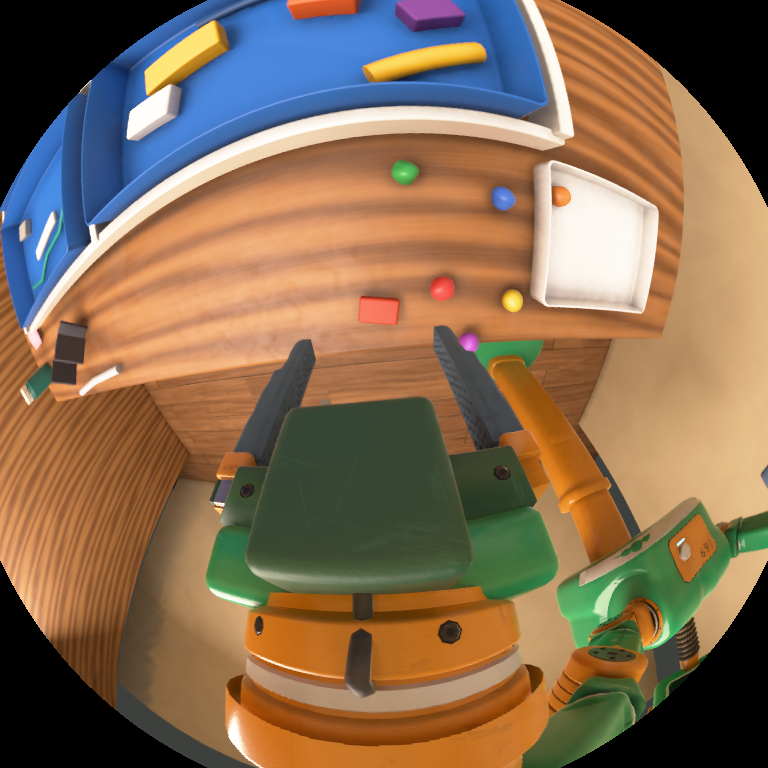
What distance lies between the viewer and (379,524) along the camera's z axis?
30 mm

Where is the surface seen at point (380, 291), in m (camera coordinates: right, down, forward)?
(-0.004, -0.102, 0.269)

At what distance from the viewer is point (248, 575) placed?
38mm

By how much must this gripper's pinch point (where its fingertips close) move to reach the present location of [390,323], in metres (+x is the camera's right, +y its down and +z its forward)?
(0.015, -0.041, 0.113)

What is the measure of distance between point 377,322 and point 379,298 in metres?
0.028

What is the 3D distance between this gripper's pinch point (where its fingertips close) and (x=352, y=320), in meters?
0.134

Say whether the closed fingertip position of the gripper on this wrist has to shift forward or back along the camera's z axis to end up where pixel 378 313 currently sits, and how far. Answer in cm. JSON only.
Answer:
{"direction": "forward", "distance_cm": 10.6}

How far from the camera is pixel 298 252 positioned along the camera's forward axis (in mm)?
239

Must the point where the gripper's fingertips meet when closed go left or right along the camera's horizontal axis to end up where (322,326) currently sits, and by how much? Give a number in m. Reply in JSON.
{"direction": "left", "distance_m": 0.066}

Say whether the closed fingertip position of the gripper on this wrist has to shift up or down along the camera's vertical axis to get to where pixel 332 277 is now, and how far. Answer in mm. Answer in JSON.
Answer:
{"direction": "up", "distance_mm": 89}

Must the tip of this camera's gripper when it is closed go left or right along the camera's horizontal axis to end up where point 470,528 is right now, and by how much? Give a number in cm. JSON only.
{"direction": "right", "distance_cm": 2.6}

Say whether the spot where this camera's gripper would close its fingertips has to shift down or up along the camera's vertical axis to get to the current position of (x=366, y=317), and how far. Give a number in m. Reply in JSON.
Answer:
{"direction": "up", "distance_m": 0.046}

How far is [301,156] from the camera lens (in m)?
0.175

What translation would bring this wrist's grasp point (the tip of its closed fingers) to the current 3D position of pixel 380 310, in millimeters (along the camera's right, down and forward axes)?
(3, -53, 104)

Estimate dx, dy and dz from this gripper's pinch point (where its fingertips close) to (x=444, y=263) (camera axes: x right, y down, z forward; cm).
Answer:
(7.3, -10.4, 8.4)

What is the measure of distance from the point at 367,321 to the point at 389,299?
0.115 ft

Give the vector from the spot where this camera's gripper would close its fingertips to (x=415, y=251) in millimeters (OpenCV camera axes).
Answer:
(41, -113, 77)

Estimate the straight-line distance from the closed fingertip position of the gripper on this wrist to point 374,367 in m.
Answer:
1.031

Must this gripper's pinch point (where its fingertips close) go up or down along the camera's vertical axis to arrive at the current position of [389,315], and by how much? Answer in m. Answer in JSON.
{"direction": "up", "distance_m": 0.048}

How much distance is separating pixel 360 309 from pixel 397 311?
1.60 inches
